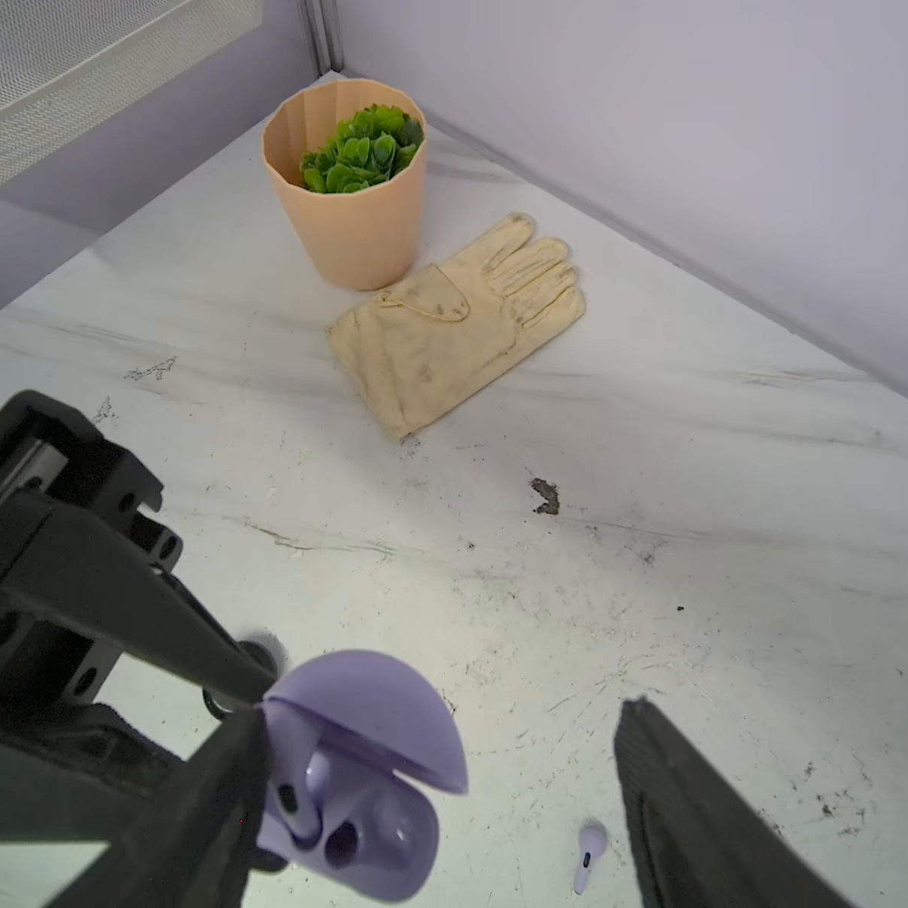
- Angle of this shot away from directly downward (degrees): 24
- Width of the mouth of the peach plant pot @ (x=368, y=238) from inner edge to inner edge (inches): 5.0
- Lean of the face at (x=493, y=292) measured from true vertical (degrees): 85
